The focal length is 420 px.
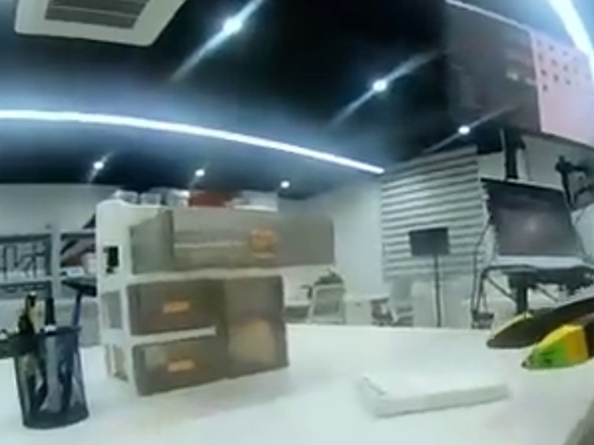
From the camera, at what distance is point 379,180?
601.3 centimetres

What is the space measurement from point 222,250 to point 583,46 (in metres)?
3.172

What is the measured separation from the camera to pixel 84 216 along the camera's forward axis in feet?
16.645

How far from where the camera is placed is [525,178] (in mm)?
4672

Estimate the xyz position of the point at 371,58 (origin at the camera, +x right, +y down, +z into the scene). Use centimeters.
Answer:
(60.6, -146.3, 347.6)

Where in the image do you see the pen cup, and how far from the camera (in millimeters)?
[50,382], 349 millimeters

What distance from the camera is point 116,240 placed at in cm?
50.3

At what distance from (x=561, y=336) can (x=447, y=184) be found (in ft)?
17.861

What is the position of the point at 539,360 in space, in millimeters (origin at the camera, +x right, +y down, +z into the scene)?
(162, 86, 236)

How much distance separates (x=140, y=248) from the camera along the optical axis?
1.497 ft

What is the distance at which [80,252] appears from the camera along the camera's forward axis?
15.751 feet

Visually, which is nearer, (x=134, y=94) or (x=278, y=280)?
(x=278, y=280)

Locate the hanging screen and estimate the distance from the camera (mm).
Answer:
[531, 76], 986 mm

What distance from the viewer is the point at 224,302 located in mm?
517

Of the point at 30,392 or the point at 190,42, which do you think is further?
the point at 190,42

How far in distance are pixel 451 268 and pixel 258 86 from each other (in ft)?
10.745

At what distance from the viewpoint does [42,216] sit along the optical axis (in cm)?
469.0

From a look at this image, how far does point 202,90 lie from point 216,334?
12.008 feet

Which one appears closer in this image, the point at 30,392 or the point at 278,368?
the point at 30,392
